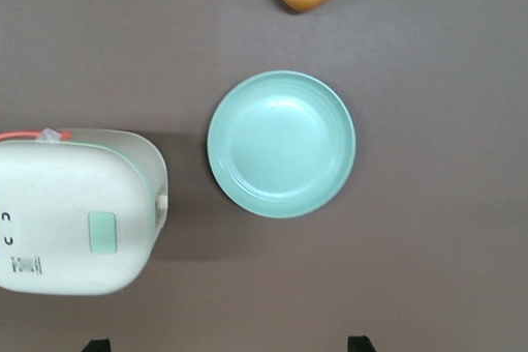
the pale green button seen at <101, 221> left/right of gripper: Left
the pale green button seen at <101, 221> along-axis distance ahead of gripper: 0.239 meters
